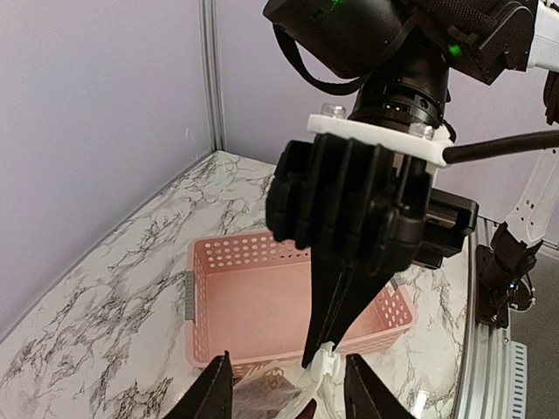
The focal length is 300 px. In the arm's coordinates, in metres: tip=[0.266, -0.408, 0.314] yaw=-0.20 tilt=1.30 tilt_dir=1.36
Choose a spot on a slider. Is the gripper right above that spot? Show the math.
Slider: at (323, 365)
Going straight down, the gripper lands: below the picture
Gap right in the picture ≈ 0.018 m
Gap up in the picture ≈ 0.013 m
Picture right, in the arm's axes = (cos(yaw), sin(yaw)) = (cos(-0.20), sin(-0.20)) = (0.980, -0.199)
Picture up, in the arm's axes = (-sin(yaw), cos(yaw)) = (0.199, 0.980)
Move = gap right × picture right + gap up × picture up = 0.018 × (0.980, -0.199) + 0.013 × (0.199, 0.980) = (0.020, 0.009) m
Goal = tip + move = (0.266, -0.408) + (0.020, 0.009) = (0.286, -0.399) m
Length of the move = √(0.020² + 0.009²) = 0.022 m
Lined up (within 0.02 m)? 0.022 ≥ 0.02, so no
